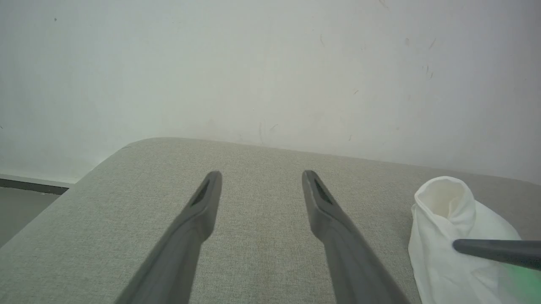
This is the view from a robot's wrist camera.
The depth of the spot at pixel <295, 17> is 469 mm.
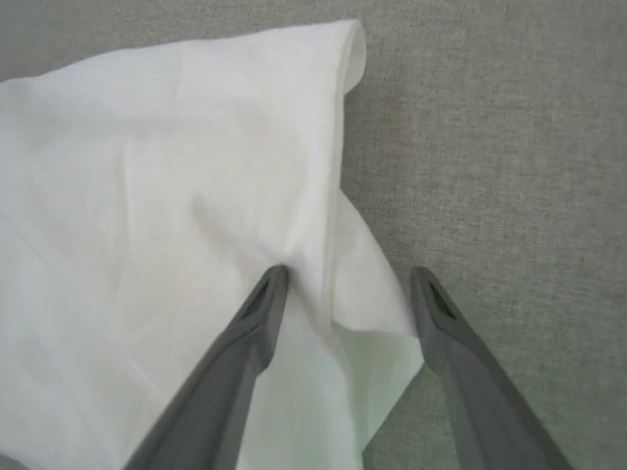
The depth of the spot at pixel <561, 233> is 98 mm.
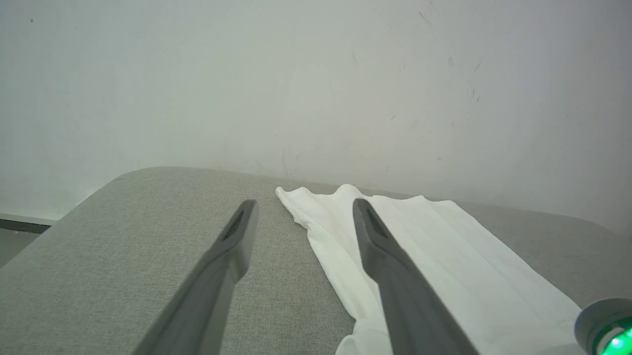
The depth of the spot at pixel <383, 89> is 531 mm.
